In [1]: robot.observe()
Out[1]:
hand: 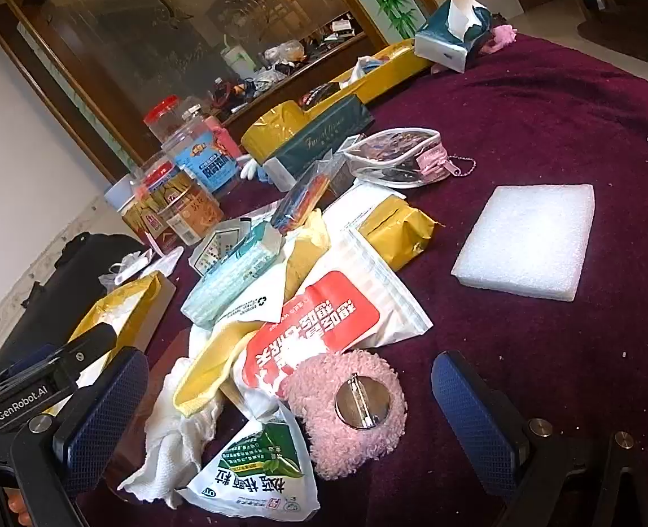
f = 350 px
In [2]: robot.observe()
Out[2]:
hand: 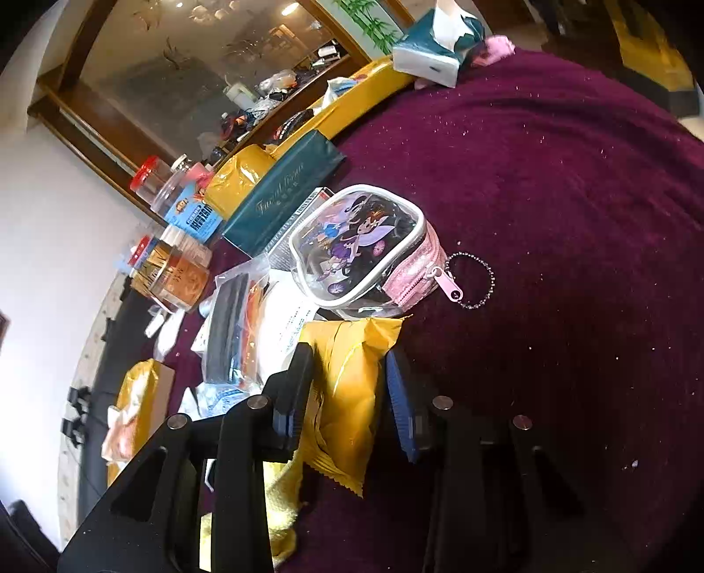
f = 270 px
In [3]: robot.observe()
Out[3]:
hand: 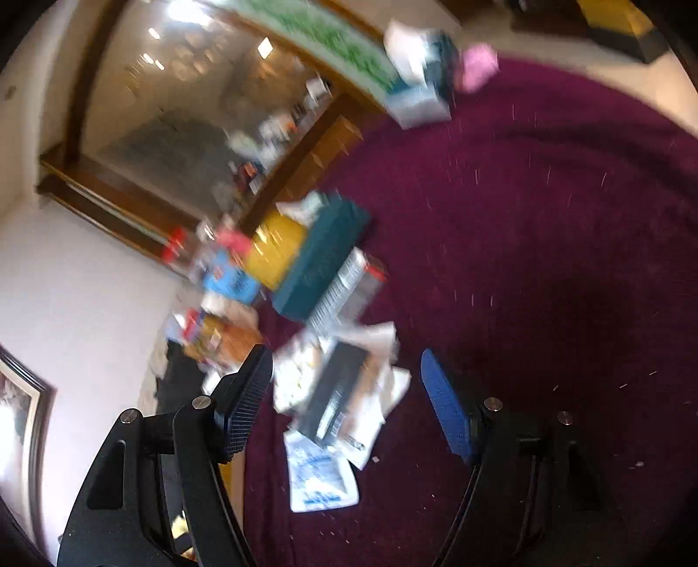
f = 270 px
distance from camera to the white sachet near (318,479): 179 mm
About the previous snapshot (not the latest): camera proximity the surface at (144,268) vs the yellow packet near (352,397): The yellow packet near (352,397)
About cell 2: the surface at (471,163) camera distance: 127 mm
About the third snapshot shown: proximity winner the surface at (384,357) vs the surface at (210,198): The surface at (384,357)
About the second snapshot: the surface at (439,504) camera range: 41 mm
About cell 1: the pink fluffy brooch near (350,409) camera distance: 131 mm
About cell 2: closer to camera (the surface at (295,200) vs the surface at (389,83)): The surface at (295,200)
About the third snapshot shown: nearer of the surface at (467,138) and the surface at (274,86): The surface at (467,138)
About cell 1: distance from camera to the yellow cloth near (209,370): 169 mm
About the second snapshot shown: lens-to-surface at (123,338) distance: 986 mm
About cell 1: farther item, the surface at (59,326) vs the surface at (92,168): The surface at (92,168)
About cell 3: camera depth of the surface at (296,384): 249 mm
